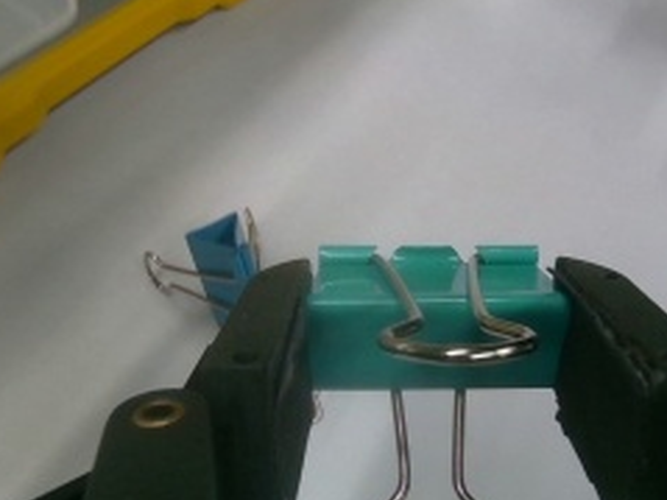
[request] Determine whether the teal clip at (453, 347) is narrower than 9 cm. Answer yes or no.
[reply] Yes.
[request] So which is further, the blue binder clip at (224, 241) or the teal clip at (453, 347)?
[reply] The blue binder clip.
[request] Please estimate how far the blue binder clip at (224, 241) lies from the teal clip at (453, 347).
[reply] About 14 cm.
